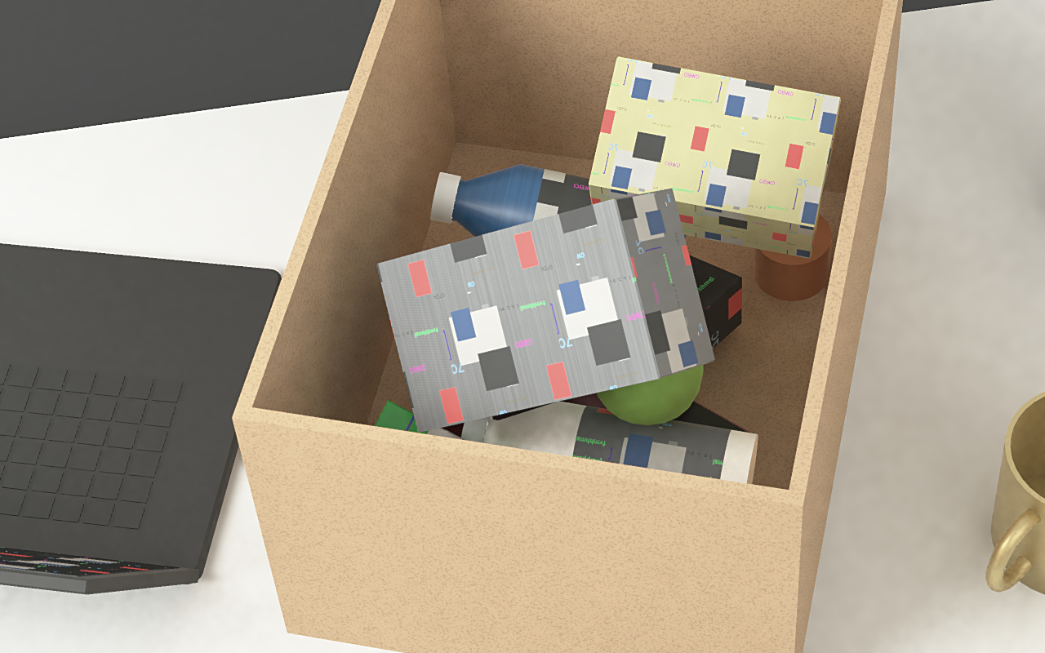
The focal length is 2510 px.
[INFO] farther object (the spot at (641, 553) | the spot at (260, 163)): The spot at (260, 163)
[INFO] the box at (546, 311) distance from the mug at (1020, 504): 1.0 feet
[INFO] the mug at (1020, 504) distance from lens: 4.7 feet
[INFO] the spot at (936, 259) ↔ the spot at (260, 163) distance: 1.5 feet
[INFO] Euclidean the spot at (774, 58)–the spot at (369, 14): 1.5 feet
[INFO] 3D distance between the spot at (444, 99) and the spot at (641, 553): 1.4 feet
